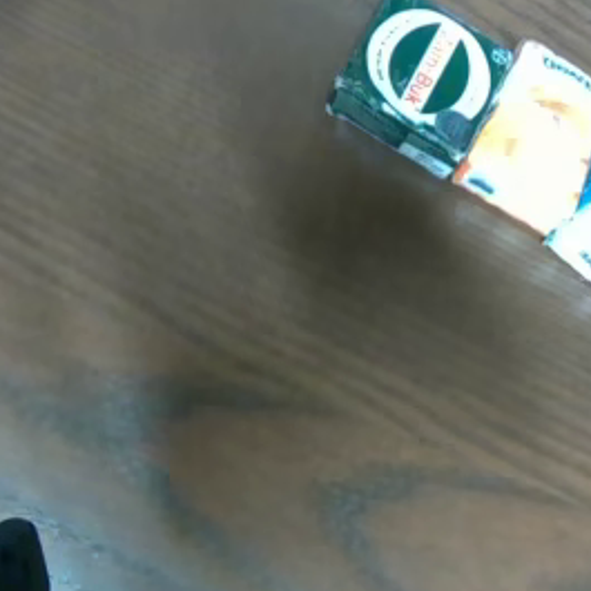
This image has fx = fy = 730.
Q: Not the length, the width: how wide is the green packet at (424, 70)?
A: That'd be about 5.9 cm.
